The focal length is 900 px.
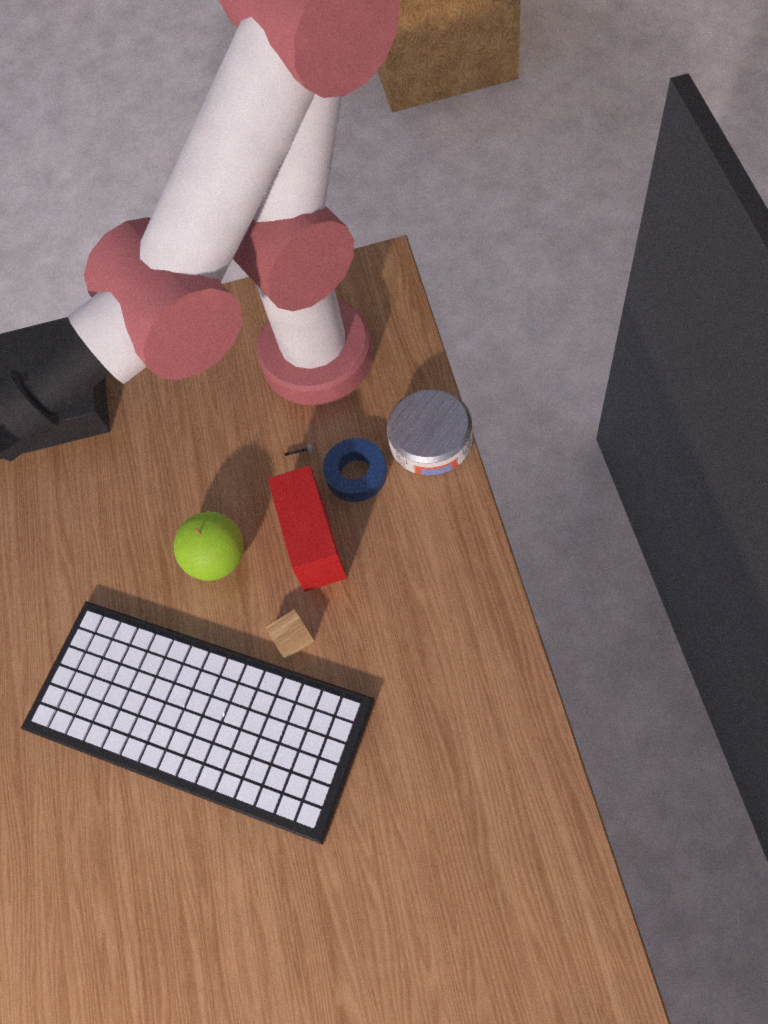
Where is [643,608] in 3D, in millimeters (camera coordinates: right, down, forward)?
(429, 160, 1495)

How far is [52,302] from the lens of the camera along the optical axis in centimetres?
191.6

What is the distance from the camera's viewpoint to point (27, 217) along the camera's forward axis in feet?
6.663

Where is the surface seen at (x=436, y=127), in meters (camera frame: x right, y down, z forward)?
(0.117, -0.855, 2.011)

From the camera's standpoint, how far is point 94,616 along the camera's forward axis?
86.4cm

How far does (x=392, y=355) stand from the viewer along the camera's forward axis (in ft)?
3.199

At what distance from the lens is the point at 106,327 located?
72.4 centimetres

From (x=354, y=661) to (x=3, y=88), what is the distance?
2041 mm

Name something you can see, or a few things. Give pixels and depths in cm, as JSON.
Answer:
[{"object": "can", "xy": [430, 432], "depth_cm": 88.9}]

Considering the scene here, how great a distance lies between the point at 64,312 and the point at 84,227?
231mm

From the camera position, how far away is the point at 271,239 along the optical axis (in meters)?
0.756

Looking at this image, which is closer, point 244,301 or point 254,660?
point 254,660

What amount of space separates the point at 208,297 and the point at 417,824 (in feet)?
1.542

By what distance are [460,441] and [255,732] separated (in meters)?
0.334

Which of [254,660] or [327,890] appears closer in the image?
[327,890]

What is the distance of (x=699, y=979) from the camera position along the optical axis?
1.261 metres

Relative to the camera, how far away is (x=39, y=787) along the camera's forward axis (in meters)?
0.817

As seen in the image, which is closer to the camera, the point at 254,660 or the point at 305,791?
the point at 305,791
